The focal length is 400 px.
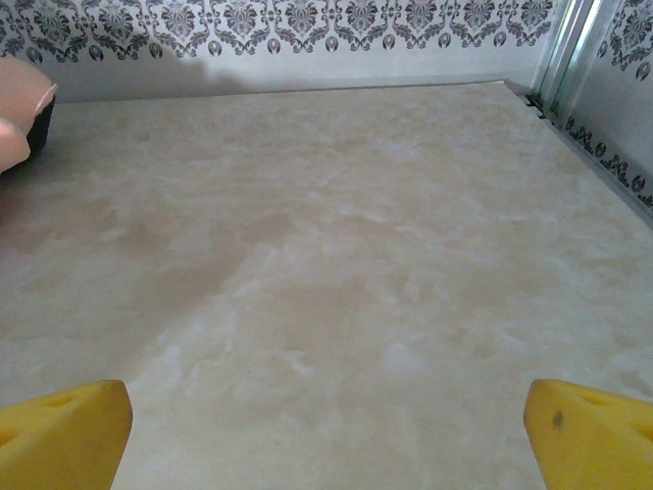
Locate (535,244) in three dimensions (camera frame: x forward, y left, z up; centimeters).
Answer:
(25.6, -13.4, 0.3)

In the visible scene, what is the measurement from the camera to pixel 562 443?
0.081 m

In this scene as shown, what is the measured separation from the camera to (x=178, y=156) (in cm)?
33.4

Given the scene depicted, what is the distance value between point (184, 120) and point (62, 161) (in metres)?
0.110

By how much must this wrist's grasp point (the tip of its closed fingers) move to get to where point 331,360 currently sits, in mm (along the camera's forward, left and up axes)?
(104, -2, -20)

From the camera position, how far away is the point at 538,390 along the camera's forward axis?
0.090 meters

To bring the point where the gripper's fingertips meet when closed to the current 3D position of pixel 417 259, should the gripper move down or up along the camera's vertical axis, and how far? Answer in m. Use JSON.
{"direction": "up", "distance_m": 0.029}

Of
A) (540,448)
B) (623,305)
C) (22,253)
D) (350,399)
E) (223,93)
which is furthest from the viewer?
(223,93)

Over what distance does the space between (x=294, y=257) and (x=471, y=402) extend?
0.127 metres

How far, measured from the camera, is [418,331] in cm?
21.0

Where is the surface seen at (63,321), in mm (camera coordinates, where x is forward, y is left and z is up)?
(215, 143, -39)

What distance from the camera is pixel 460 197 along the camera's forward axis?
0.957ft

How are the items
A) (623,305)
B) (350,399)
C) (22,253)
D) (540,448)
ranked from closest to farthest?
(540,448)
(350,399)
(623,305)
(22,253)

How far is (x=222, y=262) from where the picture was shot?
24.6 centimetres

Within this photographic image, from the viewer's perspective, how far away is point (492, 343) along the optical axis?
204 millimetres

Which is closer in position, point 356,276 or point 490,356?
point 490,356

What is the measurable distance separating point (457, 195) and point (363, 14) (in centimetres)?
22.8

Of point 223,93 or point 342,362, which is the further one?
point 223,93

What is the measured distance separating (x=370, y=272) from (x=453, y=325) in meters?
0.056

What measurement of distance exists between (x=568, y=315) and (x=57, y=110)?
0.475 meters

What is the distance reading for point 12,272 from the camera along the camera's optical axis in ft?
0.793

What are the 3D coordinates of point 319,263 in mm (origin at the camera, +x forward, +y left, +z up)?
(245, 4, -9)

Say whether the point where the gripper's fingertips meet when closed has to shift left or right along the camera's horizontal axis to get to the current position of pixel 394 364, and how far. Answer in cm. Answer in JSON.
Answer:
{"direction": "right", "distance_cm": 3.2}

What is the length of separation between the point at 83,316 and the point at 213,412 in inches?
3.86

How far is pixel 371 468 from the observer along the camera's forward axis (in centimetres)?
16.2

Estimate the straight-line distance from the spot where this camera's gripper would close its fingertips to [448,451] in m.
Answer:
0.101
